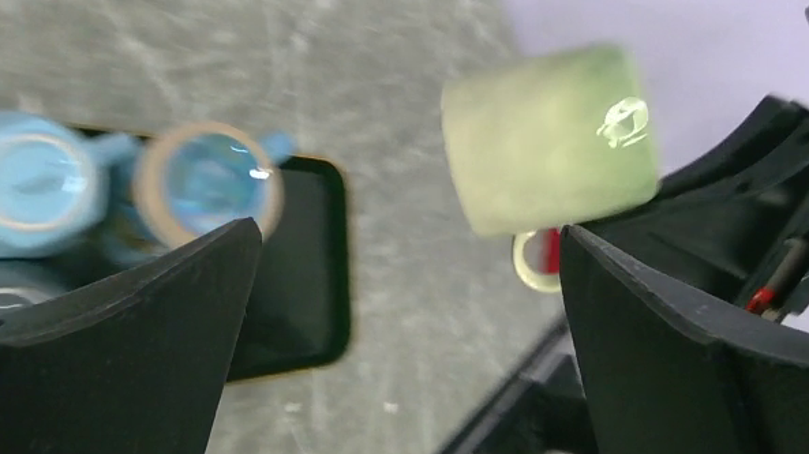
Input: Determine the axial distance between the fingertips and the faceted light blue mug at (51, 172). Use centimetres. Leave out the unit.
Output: 7.8
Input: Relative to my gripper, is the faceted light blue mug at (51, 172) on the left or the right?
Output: left
